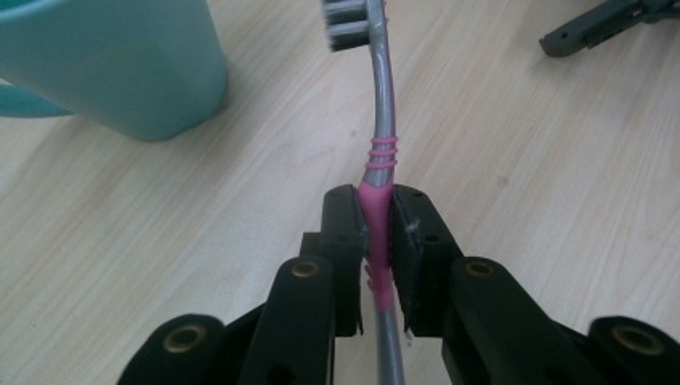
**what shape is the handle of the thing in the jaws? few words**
long, thin and slightly curved

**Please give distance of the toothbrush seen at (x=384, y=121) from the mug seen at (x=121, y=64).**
~0.093 m.

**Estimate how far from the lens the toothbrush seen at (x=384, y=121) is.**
~0.094 m.

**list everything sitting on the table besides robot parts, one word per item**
toothbrush, mug

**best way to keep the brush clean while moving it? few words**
grip the handle, avoid the bristles

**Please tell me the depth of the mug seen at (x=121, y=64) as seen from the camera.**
~0.118 m.

